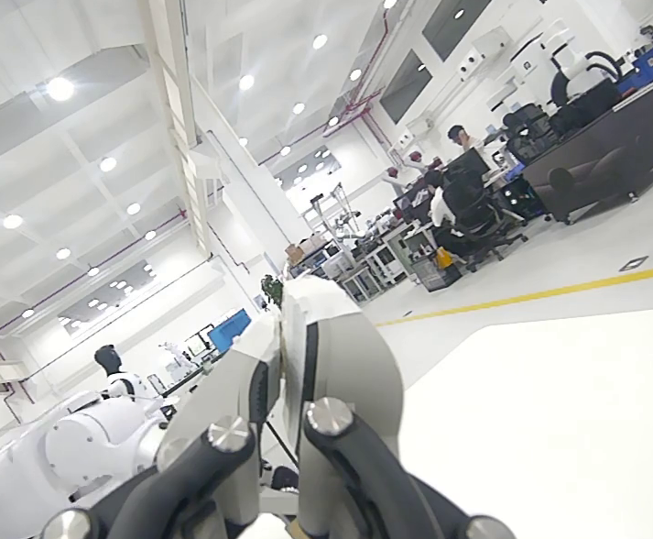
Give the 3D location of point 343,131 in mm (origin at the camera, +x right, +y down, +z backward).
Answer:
(304, -2294, -7516)

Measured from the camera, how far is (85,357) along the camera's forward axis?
6026mm

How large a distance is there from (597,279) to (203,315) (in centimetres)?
519.3

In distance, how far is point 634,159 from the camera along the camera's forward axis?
3.577 metres

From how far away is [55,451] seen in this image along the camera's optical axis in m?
0.406

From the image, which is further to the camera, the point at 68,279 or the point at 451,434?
the point at 68,279

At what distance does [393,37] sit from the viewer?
7.013 meters

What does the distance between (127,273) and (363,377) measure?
7.096 metres

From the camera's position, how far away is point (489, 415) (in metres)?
0.530

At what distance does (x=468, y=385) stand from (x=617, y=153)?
3666mm

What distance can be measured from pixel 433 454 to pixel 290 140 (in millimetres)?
7170

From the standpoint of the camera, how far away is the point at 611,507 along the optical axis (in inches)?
12.13

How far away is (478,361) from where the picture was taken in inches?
27.52

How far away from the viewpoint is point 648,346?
0.464 meters

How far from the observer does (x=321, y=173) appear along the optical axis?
23.913 ft

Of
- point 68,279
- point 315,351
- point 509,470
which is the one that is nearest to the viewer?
point 315,351

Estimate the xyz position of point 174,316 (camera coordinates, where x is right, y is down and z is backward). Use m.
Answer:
(-2.284, 0.678, -6.460)

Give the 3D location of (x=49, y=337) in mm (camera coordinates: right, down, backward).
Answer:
(-4143, 982, -5995)

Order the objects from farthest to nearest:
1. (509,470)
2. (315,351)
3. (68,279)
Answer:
(68,279) > (509,470) > (315,351)

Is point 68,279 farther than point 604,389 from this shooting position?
Yes

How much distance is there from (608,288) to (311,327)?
2741 mm

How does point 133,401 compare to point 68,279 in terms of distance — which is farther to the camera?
point 68,279

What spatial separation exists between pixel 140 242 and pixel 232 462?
7.193 metres
